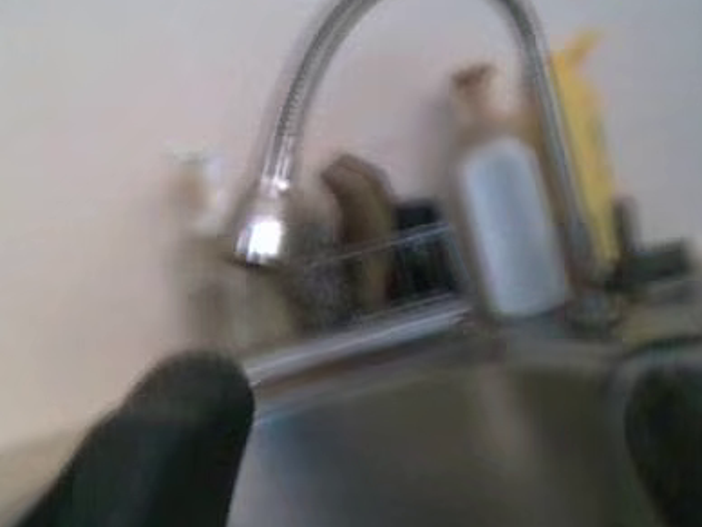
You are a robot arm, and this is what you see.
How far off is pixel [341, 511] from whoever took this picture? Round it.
51 centimeters
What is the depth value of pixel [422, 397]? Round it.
50 centimeters
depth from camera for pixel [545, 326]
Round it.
53 centimeters
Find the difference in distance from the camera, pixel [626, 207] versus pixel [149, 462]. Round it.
39 centimeters
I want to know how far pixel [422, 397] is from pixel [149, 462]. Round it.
45 centimeters
